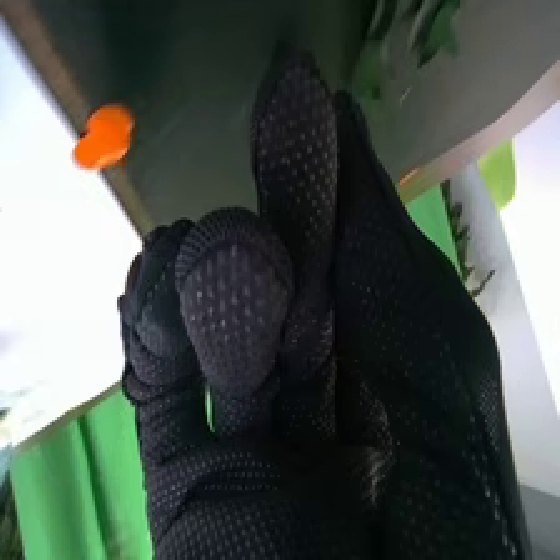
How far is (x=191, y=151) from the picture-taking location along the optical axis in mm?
121

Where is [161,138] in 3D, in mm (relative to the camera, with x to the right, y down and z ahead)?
(-47, -30, 108)

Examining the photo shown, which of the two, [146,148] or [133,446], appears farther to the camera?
[133,446]

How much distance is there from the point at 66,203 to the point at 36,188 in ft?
0.037

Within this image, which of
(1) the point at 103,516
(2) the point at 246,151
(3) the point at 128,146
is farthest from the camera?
(1) the point at 103,516

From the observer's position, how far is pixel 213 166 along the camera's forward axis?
0.135 meters

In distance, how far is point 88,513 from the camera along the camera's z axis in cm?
111.6

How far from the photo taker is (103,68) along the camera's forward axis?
81 mm

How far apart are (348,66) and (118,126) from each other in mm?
97

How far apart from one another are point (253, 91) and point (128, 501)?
1319mm

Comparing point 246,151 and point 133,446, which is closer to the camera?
point 246,151

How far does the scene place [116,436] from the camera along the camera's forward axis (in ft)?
3.838

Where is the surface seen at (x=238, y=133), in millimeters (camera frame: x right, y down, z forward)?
(-20, -37, 127)

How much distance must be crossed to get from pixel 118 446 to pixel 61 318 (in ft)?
3.934

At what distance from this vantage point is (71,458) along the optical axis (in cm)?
113.0

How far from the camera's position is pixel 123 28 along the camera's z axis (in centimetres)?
7.6

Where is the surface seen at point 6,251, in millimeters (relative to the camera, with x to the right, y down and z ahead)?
(-111, -6, 112)

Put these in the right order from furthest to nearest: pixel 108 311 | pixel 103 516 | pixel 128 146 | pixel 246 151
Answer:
1. pixel 103 516
2. pixel 108 311
3. pixel 246 151
4. pixel 128 146

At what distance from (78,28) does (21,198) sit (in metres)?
0.052

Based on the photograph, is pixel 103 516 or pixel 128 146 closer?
pixel 128 146

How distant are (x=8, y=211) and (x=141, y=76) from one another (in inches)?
2.33

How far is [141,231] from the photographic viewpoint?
0.144 metres

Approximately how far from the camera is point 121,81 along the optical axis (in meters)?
0.085
